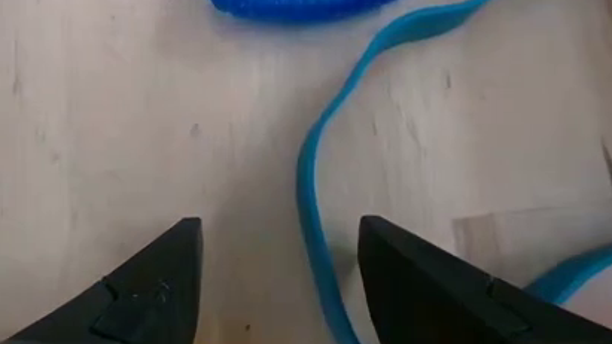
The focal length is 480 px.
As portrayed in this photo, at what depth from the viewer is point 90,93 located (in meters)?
0.111

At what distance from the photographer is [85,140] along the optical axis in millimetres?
108

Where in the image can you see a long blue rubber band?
(486,152)

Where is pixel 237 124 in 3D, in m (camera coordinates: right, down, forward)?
(-0.017, -0.011, 0.116)

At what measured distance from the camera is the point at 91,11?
11.4cm

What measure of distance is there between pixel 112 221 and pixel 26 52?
0.046m

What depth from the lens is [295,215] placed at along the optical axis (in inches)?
4.51

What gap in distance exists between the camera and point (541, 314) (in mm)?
69

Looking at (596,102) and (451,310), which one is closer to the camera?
(451,310)

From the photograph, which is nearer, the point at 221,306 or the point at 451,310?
the point at 451,310

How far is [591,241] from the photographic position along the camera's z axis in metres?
0.127

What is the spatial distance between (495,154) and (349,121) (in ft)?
0.123

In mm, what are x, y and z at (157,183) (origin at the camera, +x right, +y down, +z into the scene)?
(-35, 3, 110)

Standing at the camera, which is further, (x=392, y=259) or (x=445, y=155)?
(x=445, y=155)

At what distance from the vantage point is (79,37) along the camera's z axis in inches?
4.43

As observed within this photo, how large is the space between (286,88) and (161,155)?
34 mm

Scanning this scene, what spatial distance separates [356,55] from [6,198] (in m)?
0.090

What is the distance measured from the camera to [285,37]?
122 mm
